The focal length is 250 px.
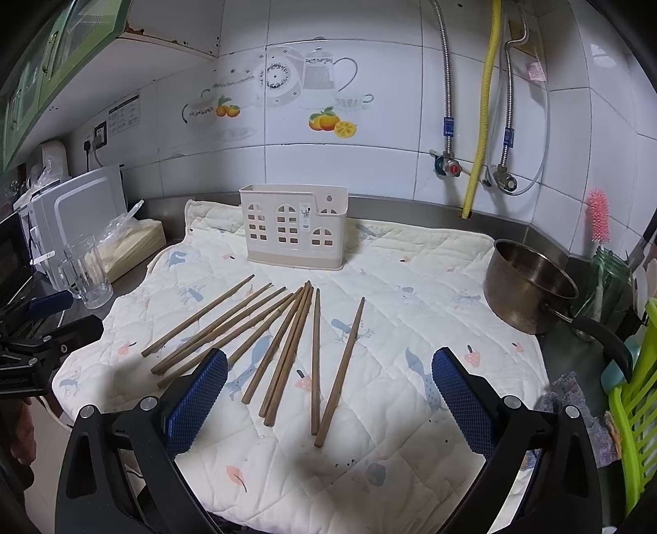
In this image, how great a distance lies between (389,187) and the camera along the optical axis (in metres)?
0.503

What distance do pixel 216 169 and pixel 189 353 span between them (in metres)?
0.451

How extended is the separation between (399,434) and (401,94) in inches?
21.98

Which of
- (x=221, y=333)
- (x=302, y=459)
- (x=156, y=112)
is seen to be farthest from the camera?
(x=156, y=112)

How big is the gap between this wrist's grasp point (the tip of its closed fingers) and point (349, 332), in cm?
20.2

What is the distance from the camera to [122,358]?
0.816 feet

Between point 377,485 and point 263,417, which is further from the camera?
point 263,417

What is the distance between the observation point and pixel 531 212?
45.6cm

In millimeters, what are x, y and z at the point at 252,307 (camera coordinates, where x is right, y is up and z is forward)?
(-110, -41, 358)

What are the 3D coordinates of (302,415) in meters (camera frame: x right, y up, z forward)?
(-0.024, -0.133, 0.220)

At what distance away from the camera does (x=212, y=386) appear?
0.089 meters

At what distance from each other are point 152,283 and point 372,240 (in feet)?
1.500

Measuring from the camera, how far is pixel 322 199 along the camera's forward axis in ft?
1.485

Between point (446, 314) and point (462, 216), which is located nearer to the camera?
point (446, 314)

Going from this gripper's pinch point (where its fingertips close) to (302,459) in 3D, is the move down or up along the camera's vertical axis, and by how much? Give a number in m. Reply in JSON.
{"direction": "down", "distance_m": 0.120}

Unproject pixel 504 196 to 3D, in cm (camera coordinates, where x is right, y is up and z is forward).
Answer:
(40.6, 19.1, 45.6)

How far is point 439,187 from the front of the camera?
0.483 metres

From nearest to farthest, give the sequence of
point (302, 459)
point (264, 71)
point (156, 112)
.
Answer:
point (302, 459) → point (264, 71) → point (156, 112)

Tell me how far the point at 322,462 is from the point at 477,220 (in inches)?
20.98

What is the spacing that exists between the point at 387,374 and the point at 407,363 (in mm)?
32

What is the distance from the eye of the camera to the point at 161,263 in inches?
17.69

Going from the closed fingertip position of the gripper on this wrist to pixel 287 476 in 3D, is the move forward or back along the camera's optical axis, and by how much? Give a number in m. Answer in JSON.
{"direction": "forward", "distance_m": 0.035}

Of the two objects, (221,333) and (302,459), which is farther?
(221,333)

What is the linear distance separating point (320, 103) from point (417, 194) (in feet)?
0.924

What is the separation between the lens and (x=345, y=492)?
0.500 feet

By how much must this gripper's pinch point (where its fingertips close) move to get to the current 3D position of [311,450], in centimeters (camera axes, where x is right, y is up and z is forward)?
(-1.5, -11.5, 5.9)

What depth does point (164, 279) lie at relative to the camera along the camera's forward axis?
0.415 metres
